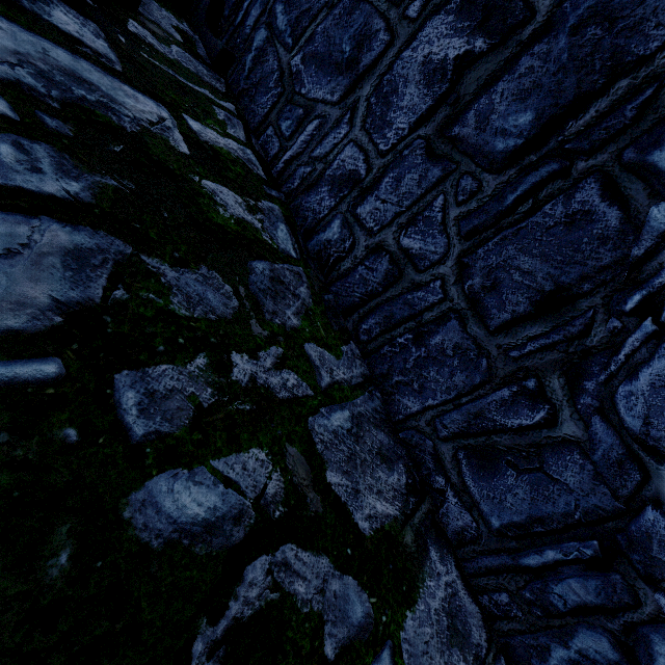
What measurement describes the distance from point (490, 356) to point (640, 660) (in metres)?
1.59

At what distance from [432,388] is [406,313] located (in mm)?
528

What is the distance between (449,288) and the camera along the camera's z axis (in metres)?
2.11

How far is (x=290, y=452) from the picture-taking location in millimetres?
1564

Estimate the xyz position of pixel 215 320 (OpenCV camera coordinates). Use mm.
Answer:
(-576, -59, 1640)

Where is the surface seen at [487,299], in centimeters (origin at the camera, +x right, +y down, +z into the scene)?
(93, -20, 198)

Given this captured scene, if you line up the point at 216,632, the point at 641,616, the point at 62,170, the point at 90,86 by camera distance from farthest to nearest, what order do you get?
the point at 90,86
the point at 641,616
the point at 62,170
the point at 216,632

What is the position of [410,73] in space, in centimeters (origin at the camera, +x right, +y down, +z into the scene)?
(53, -174, 223)

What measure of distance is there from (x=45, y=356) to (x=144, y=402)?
0.33 meters

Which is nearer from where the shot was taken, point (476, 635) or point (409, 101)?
point (476, 635)

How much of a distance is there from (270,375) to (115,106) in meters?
1.78

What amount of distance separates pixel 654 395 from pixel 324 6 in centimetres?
342

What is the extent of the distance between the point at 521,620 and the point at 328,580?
1.38 m

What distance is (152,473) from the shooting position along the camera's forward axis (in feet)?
3.63

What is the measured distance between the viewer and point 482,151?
198 cm

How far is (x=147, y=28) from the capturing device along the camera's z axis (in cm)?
265

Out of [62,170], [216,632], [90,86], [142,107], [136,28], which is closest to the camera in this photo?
[216,632]

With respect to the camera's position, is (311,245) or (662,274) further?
(311,245)

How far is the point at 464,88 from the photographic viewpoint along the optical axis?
2035 millimetres

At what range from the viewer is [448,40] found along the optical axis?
209 cm

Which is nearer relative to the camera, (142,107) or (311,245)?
(142,107)

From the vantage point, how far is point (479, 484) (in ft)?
6.66

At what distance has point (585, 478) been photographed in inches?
68.1
